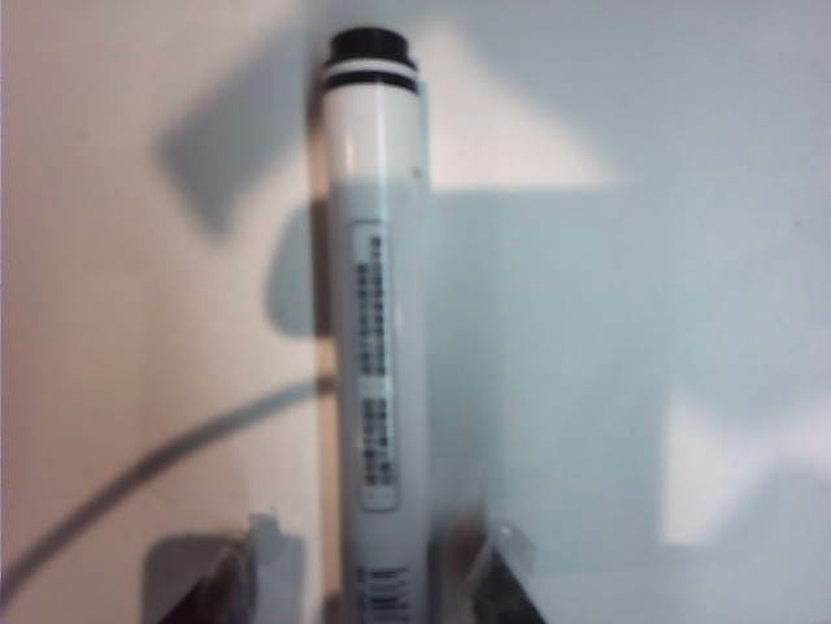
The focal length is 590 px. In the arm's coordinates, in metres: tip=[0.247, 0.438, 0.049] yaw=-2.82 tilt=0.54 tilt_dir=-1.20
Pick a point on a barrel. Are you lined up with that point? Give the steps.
Barrel: at (379, 390)
Spot straight below the gripper: (367, 540)
Offset right in the image ≈ 0.003 m
Offset up in the image ≈ 0.025 m
Image right, in the arm's axes = (cos(yaw), sin(yaw)) = (cos(-2.82), sin(-2.82)) = (-0.949, -0.316)
Image up, in the arm's axes = (-sin(yaw), cos(yaw)) = (0.316, -0.949)
Move = offset right × image right + offset up × image up = 0.003 × (-0.949, -0.316) + 0.025 × (0.316, -0.949) = (0.005, -0.025) m
Goal = tip + move = (0.247, 0.438) + (0.005, -0.025) = (0.252, 0.413) m
Length of the move = √(0.005² + (-0.025)²) = 0.025 m
Lined up (within 0.02 m)? 0.025 ≥ 0.02, so no
